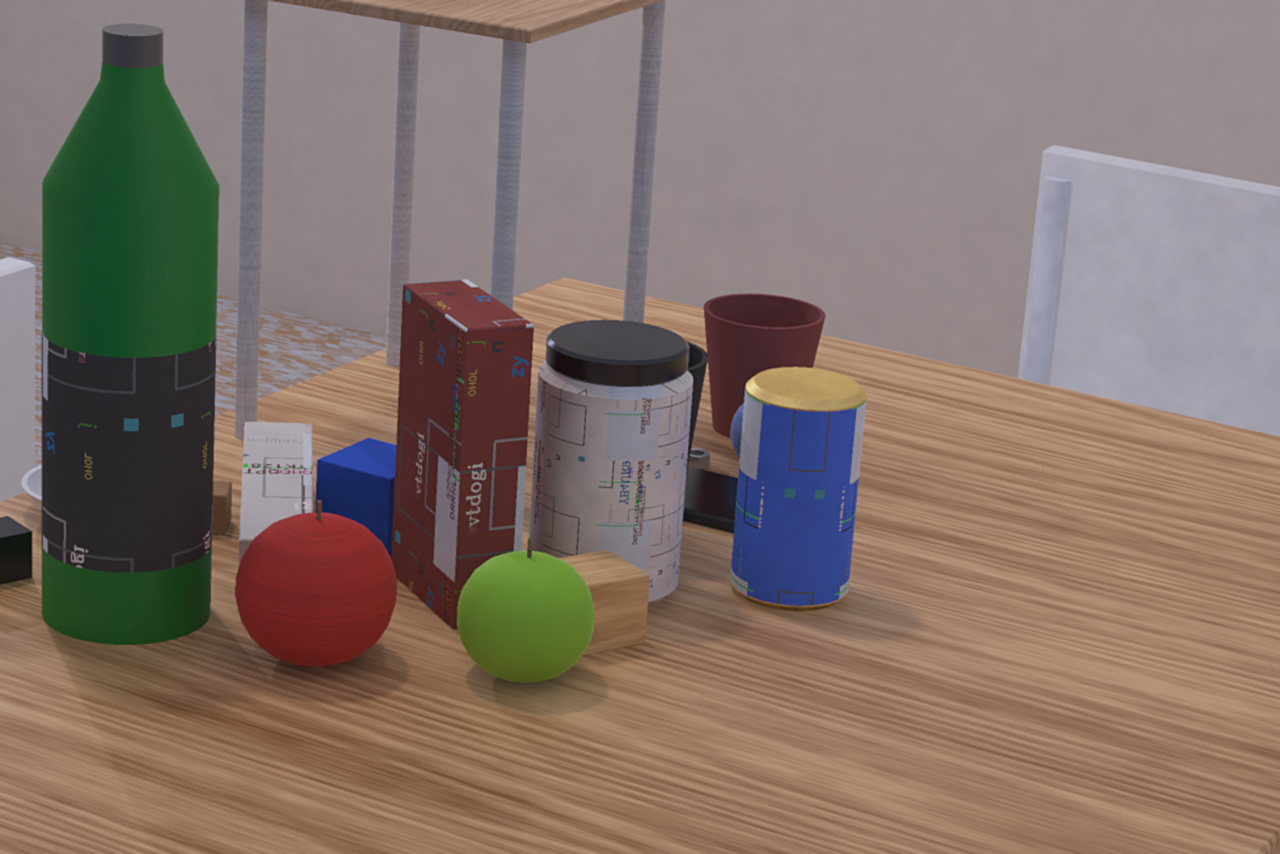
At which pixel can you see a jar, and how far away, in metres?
[613, 446], 1.586 metres

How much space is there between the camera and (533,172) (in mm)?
4972

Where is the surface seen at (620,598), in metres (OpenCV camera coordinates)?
(-0.010, 0.090, 1.563)

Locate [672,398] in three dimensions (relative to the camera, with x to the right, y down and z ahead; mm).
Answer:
(17, -15, 1591)

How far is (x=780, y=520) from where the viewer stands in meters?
1.62

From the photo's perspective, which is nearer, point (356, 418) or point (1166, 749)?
point (1166, 749)

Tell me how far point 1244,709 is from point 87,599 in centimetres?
60.0

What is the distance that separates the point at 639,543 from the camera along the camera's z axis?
1608 mm

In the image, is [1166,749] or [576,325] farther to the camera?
[576,325]

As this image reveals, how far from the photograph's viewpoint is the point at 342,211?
5.19 meters

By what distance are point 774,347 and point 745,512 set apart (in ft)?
0.86

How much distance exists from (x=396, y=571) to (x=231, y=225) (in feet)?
12.32

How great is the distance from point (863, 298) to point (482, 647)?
128.32 inches

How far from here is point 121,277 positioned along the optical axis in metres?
1.47

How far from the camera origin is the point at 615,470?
1590 millimetres

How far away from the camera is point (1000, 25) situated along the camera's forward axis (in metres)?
4.48

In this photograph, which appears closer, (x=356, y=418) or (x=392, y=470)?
(x=392, y=470)

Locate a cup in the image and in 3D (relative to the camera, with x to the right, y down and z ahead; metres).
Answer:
(754,344), at (0.072, -0.052, 1.876)

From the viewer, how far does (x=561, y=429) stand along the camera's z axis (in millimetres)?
1593
